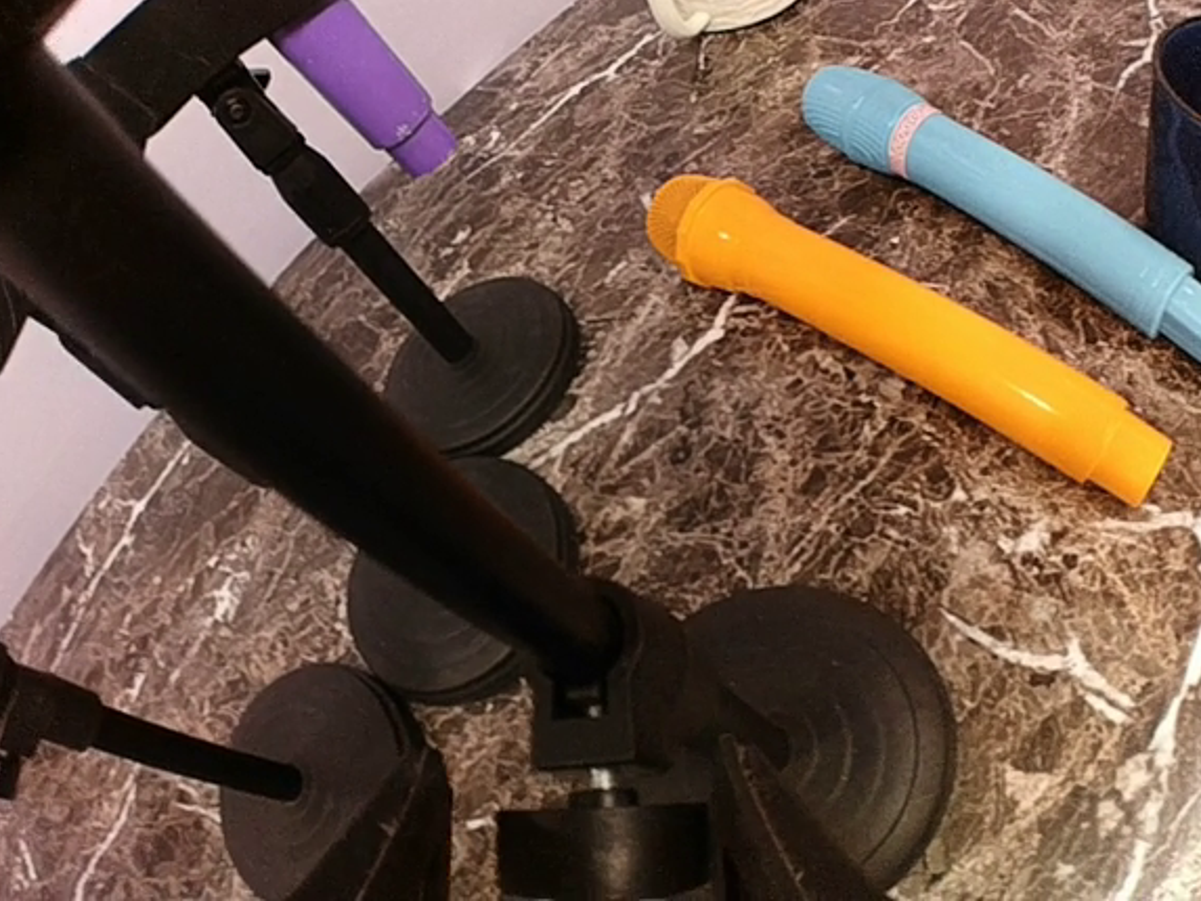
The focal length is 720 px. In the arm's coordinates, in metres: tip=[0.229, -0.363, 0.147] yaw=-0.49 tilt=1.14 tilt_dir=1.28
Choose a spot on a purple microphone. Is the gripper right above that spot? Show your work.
Purple microphone: at (340, 53)
Spot straight below the gripper: (759, 827)
Offset right in the image ≈ -0.068 m
Offset up in the image ≈ 0.222 m
Image right, in the arm's axes = (cos(yaw), sin(yaw)) = (cos(-0.49), sin(-0.49)) = (0.882, -0.471)
Image up, in the arm's axes = (-sin(yaw), cos(yaw)) = (0.471, 0.882)
Move = offset right * image right + offset up * image up = -0.068 * (0.882, -0.471) + 0.222 * (0.471, 0.882) = (0.045, 0.228) m
New position = tip + move = (0.229, -0.363) + (0.045, 0.228) = (0.274, -0.135) m
Length of the move = sqrt(0.045^2 + 0.228^2) = 0.232 m
Lined up (within 0.02 m)? 0.232 >= 0.02, so no
